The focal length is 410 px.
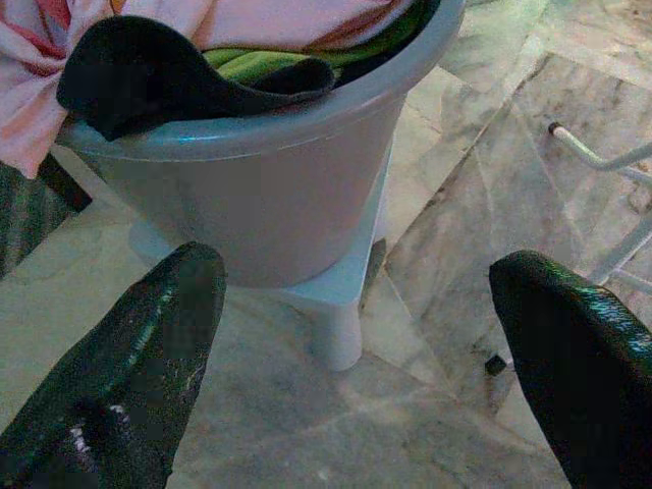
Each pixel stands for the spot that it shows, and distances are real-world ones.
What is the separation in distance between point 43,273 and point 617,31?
1.451 m

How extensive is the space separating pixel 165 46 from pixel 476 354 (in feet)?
2.239

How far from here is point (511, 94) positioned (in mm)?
951

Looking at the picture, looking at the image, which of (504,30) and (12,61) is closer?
(12,61)

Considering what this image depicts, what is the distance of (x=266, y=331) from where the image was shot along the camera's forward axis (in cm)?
70.1

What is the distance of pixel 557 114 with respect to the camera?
92.8 cm

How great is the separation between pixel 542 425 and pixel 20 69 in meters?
0.225

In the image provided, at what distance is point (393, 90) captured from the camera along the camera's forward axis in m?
0.188

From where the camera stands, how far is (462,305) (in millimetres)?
733

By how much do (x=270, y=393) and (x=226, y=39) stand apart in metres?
0.574

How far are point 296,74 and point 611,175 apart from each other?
92.1 centimetres

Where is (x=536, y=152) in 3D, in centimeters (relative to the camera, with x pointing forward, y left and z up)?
(88.2, -45.2, 19.5)

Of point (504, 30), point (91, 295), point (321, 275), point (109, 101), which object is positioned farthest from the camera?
point (504, 30)

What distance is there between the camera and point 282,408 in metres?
0.649

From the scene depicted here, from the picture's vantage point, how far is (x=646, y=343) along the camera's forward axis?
61 mm

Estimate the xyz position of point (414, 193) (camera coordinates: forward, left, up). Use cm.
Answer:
(83.2, -17.5, 10.0)

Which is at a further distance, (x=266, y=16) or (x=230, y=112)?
(x=266, y=16)

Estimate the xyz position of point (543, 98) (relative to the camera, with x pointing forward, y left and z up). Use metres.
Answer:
(0.947, -0.503, 0.337)

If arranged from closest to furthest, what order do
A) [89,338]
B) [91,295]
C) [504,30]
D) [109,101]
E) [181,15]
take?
[89,338], [109,101], [181,15], [91,295], [504,30]

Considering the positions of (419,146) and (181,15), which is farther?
(419,146)

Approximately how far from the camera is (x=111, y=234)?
0.789m

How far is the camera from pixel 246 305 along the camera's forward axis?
2.362 feet

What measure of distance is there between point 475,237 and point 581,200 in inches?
9.82
